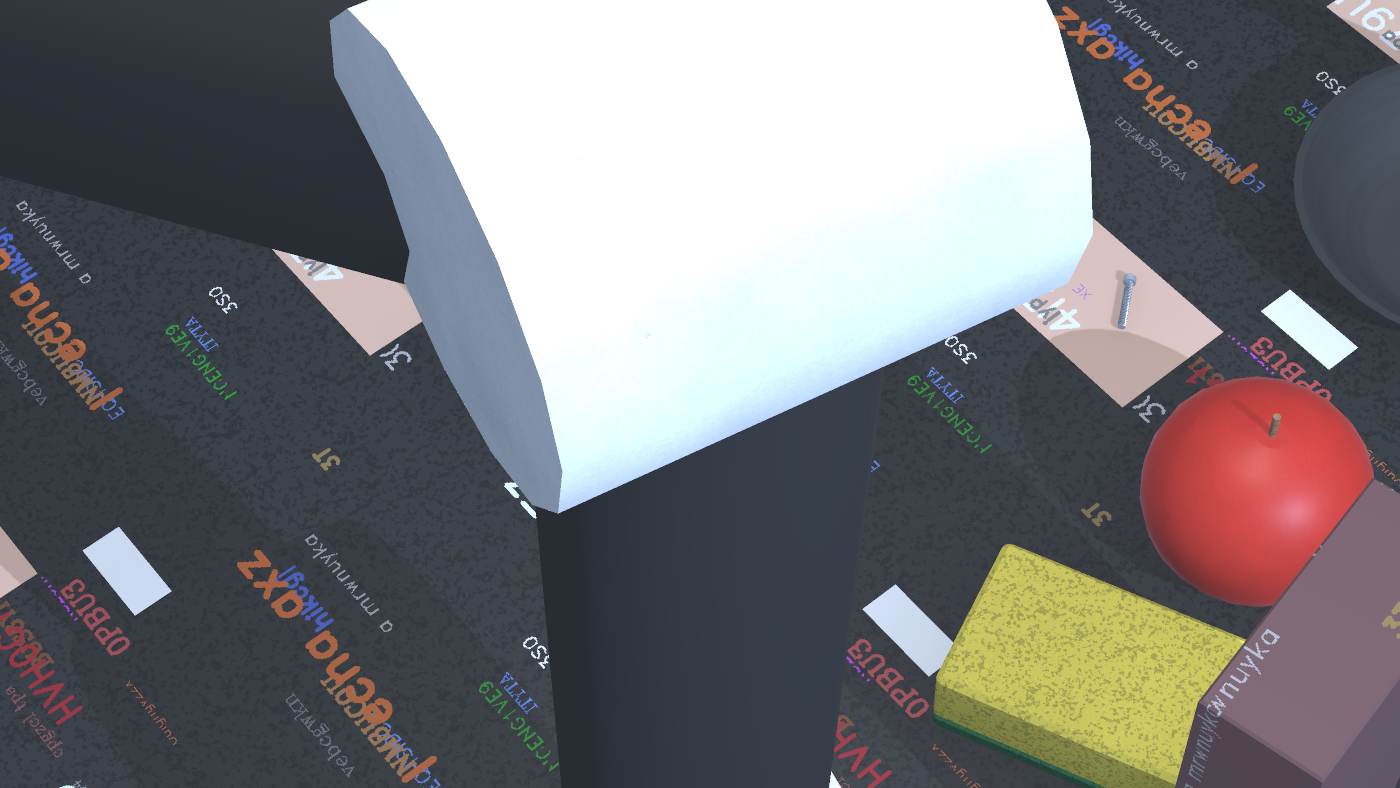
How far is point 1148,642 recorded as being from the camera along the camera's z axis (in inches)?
34.80

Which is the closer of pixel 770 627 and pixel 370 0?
pixel 370 0

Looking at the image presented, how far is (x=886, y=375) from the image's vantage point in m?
0.981

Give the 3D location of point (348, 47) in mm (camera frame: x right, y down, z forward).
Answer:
(-52, -51, 408)

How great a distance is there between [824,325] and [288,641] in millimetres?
562

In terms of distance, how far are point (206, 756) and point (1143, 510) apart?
318 mm

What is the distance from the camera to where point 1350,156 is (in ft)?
3.315

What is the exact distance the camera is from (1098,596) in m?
0.894

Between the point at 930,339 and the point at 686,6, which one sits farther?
the point at 930,339

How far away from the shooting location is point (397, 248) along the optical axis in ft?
1.423

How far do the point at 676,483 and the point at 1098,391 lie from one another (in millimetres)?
546

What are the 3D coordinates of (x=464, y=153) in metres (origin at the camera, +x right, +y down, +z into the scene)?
(-0.032, -0.032, 0.372)

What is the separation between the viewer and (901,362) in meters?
0.984

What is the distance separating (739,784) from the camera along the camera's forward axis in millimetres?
564

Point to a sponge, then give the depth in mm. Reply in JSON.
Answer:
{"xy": [1078, 675], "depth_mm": 878}

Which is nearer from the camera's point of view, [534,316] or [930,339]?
[534,316]

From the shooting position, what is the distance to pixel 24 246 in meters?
1.023

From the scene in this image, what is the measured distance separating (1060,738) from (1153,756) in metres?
0.029
